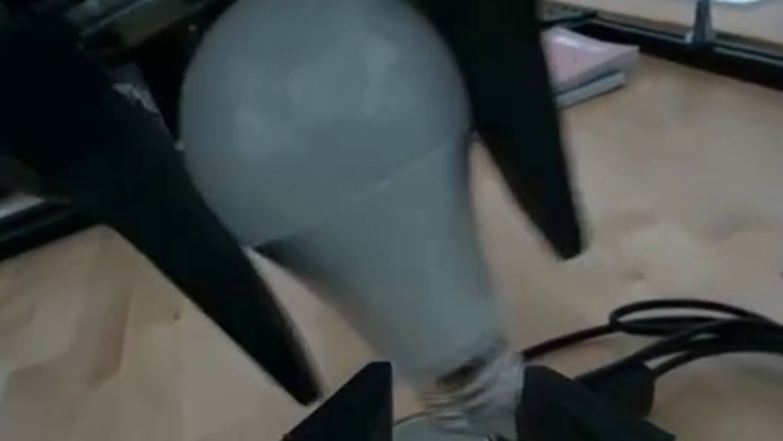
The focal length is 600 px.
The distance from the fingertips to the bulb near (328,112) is fifty-two millimetres.
